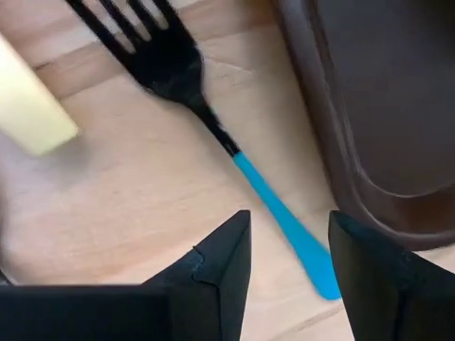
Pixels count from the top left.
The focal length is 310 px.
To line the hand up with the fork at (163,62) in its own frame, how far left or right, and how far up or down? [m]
0.047 m left, 0.055 m up
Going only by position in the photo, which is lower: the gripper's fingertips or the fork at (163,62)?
the gripper's fingertips
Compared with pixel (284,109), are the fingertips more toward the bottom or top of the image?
bottom
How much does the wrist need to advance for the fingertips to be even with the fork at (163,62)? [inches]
0.9 in
